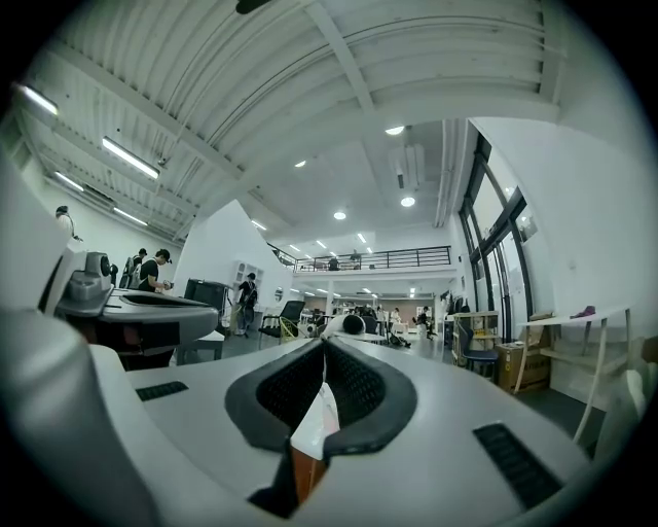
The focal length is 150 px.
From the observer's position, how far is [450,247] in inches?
199.16

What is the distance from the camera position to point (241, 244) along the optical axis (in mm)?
3933

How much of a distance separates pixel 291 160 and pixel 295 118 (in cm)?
43.2

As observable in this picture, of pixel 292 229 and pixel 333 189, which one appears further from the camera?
pixel 292 229

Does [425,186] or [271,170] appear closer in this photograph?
[271,170]

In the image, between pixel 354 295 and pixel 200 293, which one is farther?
pixel 354 295

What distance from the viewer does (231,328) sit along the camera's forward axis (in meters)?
2.707

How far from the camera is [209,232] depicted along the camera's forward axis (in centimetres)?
296.2

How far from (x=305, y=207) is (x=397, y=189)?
382.2 centimetres

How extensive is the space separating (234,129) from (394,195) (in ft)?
17.673

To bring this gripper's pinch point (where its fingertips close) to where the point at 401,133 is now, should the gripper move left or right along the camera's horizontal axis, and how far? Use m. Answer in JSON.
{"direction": "right", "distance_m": 1.897}

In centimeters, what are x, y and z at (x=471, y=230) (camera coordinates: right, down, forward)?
(452.0, -101.0, 383.0)

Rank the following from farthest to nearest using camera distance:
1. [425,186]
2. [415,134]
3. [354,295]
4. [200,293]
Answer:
[354,295] → [425,186] → [415,134] → [200,293]

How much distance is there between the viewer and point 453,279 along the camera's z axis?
4.819 m

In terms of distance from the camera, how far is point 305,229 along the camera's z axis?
7.875 m

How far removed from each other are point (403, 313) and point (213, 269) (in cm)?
701.7

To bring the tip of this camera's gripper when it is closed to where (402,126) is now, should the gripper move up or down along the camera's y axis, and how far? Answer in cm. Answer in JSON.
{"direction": "up", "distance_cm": 122.0}

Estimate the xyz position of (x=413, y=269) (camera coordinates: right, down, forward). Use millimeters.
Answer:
(3199, 270, 5380)

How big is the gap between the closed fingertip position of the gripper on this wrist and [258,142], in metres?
2.150

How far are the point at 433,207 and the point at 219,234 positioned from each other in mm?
7167

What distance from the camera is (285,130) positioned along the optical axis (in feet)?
4.361

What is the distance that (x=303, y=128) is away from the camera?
1308mm

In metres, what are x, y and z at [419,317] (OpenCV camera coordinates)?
(3.884, 2.358, 5.824)

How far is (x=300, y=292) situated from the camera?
7.372 m

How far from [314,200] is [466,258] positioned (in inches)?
235.98

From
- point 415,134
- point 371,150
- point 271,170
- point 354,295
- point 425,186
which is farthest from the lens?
point 354,295

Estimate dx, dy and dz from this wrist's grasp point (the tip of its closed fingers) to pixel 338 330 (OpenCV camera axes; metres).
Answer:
(0.110, 0.633, 1.360)
